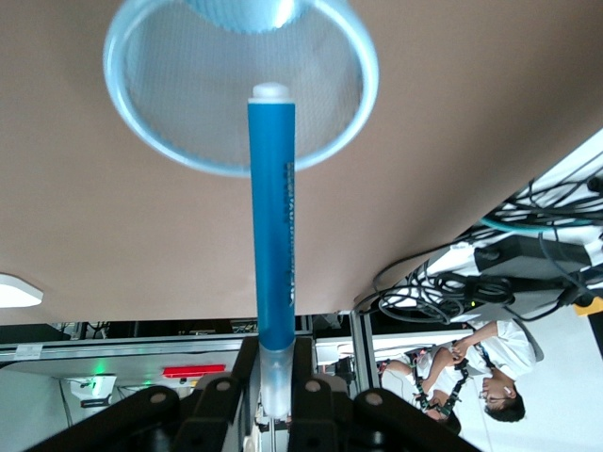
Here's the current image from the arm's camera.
gripper aperture needed for the blue marker (centimeters)?
Answer: 1.4 centimeters.
Tell me the distance from the viewpoint to the blue marker. I need it in centimeters.
Answer: 12.1 centimeters.
